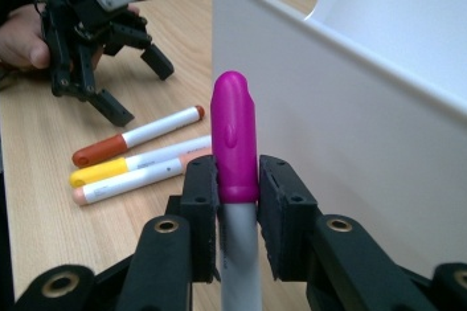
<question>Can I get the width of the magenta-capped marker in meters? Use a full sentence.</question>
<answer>The span of the magenta-capped marker from edge to edge is 0.017 m.</answer>
